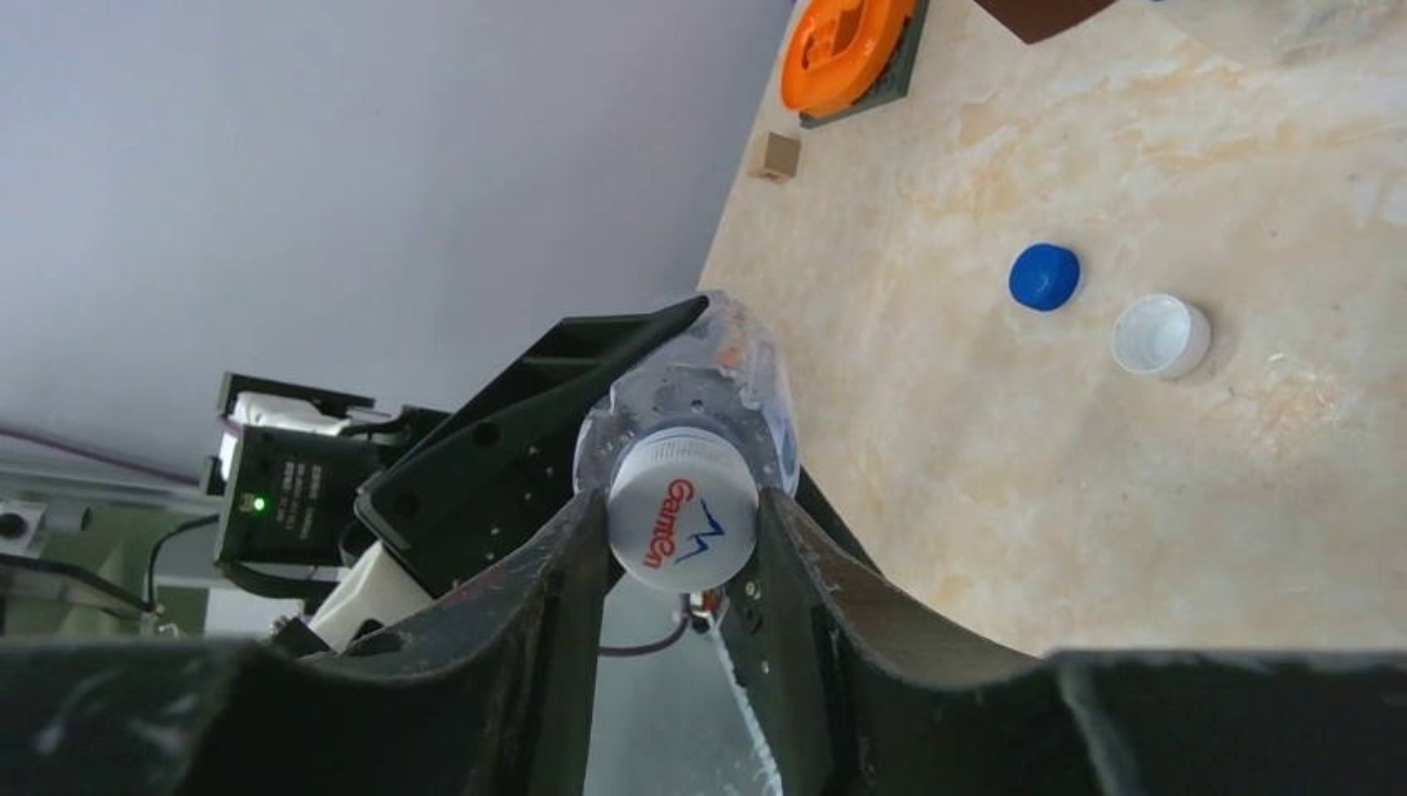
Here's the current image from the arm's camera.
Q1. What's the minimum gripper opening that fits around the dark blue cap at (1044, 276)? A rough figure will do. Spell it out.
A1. three centimetres

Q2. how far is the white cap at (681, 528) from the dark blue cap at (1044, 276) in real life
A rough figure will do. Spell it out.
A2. twenty-five centimetres

